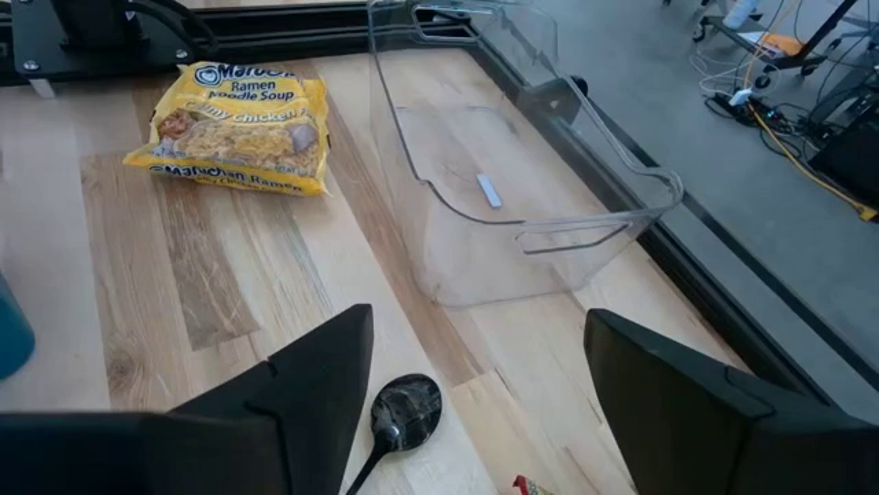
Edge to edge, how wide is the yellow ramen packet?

131mm

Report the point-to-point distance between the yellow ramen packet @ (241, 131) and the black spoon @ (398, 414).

230mm

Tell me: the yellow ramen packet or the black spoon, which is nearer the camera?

the black spoon

